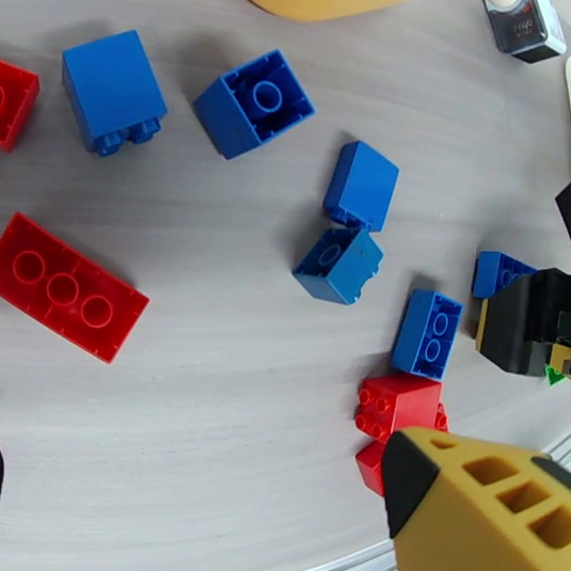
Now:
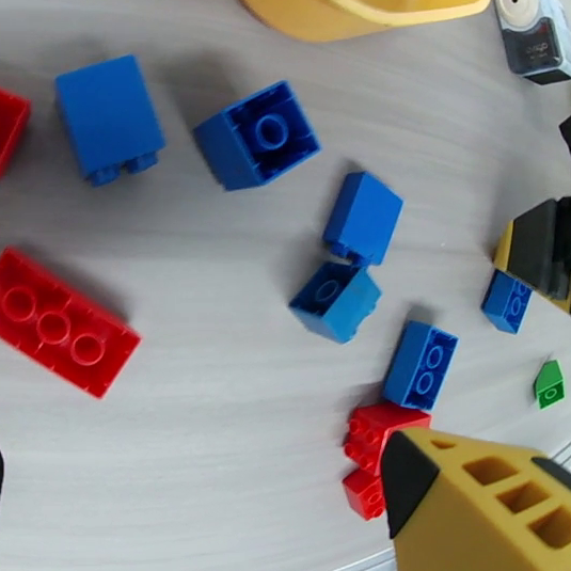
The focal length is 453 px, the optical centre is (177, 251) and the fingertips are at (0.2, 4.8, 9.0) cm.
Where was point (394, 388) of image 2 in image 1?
[402, 358]
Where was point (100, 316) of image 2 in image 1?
[109, 277]
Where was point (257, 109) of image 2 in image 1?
[253, 78]
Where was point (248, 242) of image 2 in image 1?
[250, 210]
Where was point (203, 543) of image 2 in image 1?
[217, 524]
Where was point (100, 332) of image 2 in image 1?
[109, 293]
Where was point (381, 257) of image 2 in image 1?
[381, 223]
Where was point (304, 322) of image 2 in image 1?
[309, 289]
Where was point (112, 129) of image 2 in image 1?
[117, 97]
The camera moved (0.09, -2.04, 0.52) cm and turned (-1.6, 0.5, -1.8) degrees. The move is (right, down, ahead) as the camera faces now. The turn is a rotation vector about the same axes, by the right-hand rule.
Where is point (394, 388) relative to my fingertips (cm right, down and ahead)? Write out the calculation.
Same point in image 1: (402, 358)
Lens distortion: too large to triangulate
Depth by eye ≈ 22.8 cm
Right of the camera ≈ 12.5 cm
Down from the camera ≈ 8.0 cm
Offset = (right, down, depth) − fingertips = (12.5, 8.0, 22.8) − (0.2, 4.8, 9.0) = (12.3, 3.2, 13.8) cm
Would closing now pinch that exact spot? no
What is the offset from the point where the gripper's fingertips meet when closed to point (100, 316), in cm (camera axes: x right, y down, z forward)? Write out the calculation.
Same point in image 1: (109, 277)
Lens distortion: small
Corrected for the turn = (109, 277) rotated by (1.6, -0.5, 1.8) degrees = (104, 262)
Disparity in y = 262 − 316 = -54 px
Pixels from centre = 262 − 251 = 11 px
Depth = (focal length × move down − pixels from centre × move ahead) ÷ disparity = (453 × (-2.04) − 11 × 0.52) ÷ (-54) = (-924.12 − 5.72) ÷ (-54) = -929.84 ÷ (-54) = 17.2 cm
Right of the camera = (x − centre x) × depth ÷ focal length = (100 − 177) × 17.2 ÷ 453 = -2.9 cm
Down from the camera = (y − centre y) × depth ÷ focal length = (316 − 251) × 17.2 ÷ 453 = 2.5 cm
Offset = (right, down, depth) − fingertips = (-2.9, 2.5, 17.2) − (0.2, 4.8, 9.0) = (-3.1, -2.3, 8.2) cm
Would closing now pinch that exact spot? no
